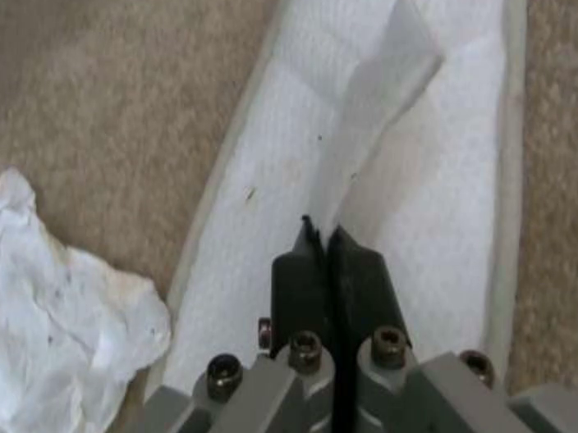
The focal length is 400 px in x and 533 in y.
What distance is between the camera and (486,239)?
13.5 cm

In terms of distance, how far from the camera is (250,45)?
0.583 feet

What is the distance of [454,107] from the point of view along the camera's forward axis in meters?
0.151

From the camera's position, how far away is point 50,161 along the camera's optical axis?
0.181 meters

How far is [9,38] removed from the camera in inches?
8.50

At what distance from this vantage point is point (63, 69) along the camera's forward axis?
19.8cm

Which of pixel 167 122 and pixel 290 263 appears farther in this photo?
pixel 167 122

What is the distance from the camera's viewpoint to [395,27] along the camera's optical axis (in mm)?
164

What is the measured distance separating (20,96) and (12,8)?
0.051 meters

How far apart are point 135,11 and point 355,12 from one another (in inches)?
4.24

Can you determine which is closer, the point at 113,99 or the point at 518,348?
the point at 518,348

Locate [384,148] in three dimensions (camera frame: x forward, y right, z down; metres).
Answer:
(0.151, 0.036, -0.019)

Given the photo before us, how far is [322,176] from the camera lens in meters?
0.153

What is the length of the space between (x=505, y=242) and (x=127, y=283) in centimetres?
13.5

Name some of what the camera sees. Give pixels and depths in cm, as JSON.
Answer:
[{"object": "crumpled tissue", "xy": [36, 359], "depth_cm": 14.2}]

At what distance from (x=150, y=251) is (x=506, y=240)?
0.427 ft

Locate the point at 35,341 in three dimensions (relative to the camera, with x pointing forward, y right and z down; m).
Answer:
(0.144, -0.094, 0.035)

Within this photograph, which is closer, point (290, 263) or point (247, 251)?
point (290, 263)
